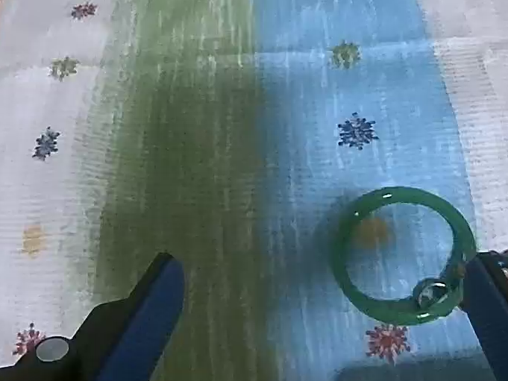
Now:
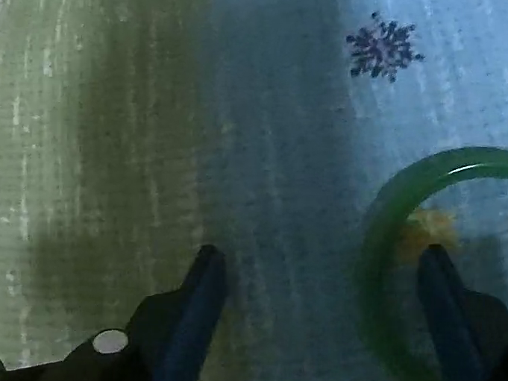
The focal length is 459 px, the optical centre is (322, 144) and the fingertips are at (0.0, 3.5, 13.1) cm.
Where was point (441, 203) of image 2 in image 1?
[380, 214]
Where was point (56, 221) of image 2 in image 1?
[164, 203]
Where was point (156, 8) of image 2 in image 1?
[232, 96]
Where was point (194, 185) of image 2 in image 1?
[249, 191]
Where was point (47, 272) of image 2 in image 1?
[154, 229]
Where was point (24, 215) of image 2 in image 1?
[143, 197]
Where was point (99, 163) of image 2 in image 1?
[194, 176]
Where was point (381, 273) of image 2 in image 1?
[345, 248]
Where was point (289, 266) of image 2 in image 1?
[296, 238]
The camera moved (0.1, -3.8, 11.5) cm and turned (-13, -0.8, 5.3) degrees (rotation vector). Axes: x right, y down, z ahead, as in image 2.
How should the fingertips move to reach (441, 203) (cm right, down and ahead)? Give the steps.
In image 1: (380, 214)
Lens distortion: small
With the camera's turn undone = (380, 214) rotated by (13, 0.8, -5.3) degrees = (387, 104)
Disparity in y = 104 - 203 = -99 px
Pixels from centre = 104 - 144 = -40 px
Depth = (focal length × move down - pixels from centre × move ahead) / disparity = (459 × (-3.8) - (-40) × 11.5) / (-99) = (-1744.2 - (-460)) / (-99) = -1284.2 / (-99) = 13.0 cm
Right of the camera = (x - centre x) × depth / focal length = (441 - 322) × 13.0 / 459 = 3.4 cm
Down from the camera = (y - centre y) × depth / focal length = (203 - 144) × 13.0 / 459 = 1.7 cm
From the fingertips = (right, down, depth) - fingertips = (3.4, 1.7, 13.0) - (0.0, 3.5, 13.1) = (3.4, -1.8, -0.1) cm
Is that point where the fingertips would close? maybe
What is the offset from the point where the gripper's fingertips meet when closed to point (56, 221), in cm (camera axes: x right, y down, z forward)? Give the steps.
In image 1: (164, 203)
Lens distortion: too large to triangulate
Depth by eye ≈ 12.1 cm
Right of the camera ≈ -8.1 cm
Down from the camera ≈ 2.3 cm
From the fingertips = (right, down, depth) - fingertips = (-8.1, 2.3, 12.1) - (0.0, 3.5, 13.1) = (-8.1, -1.2, -1.0) cm
Is that point where the fingertips would close? no
